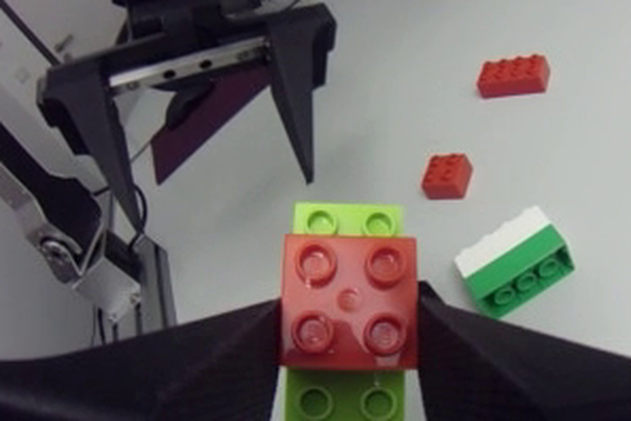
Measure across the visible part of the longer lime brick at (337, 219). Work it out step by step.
Real size ≈ 3.1 cm
Endpoints: (294, 219), (402, 219)
Size in the image = 402 − 294 = 108 px
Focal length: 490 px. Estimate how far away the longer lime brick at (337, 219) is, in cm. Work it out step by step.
Distance from the camera = focal length × real size ÷ size in the image = 490 × 3.1 ÷ 108 = 14.1 cm
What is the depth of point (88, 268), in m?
0.45
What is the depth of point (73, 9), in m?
2.29
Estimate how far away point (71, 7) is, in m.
2.28
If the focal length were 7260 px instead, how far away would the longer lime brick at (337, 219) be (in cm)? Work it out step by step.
Distance from the camera = focal length × real size ÷ size in the image = 7260 × 3.1 ÷ 108 = 208.4 cm
